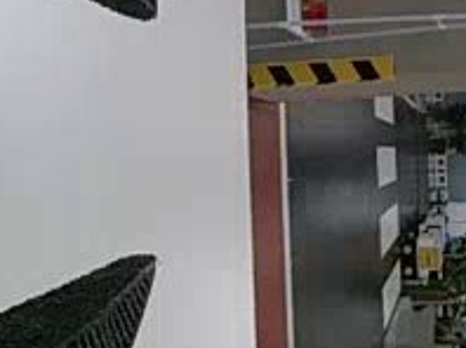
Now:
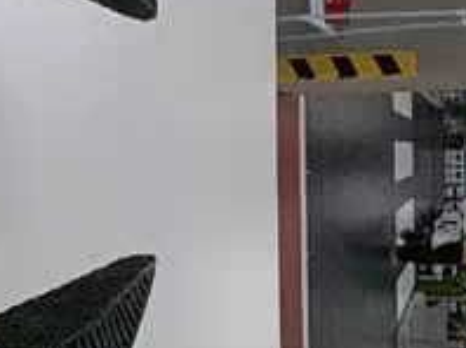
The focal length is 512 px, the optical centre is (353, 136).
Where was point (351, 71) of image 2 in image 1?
[330, 77]
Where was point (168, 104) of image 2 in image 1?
[133, 109]
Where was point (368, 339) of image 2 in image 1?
[355, 346]
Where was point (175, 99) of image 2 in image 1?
[141, 105]
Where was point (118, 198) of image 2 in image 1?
[82, 203]
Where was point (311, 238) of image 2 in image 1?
[295, 246]
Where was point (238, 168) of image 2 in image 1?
[209, 172]
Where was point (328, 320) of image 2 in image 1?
[313, 328]
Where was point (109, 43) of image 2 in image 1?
[70, 49]
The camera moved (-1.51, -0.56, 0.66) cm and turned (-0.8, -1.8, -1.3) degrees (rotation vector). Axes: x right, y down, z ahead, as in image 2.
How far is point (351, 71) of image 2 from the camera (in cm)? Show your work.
Match in image 1: (330, 77)
Lens distortion: small
With the camera's turn undone = (330, 77) rotated by (0.8, 1.8, 1.3) degrees = (347, 69)
Parallax in x = 347 - 351 = -4 px, too small to triangulate
Estimated depth ≈ 220.1 cm
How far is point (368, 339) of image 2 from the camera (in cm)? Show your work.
Match in image 1: (355, 346)
Lens distortion: small
With the camera's turn undone = (355, 346) rotated by (0.8, 1.8, 1.3) degrees = (366, 338)
Parallax in x = 366 - 368 = -2 px, too small to triangulate
Estimated depth ≈ 503.0 cm
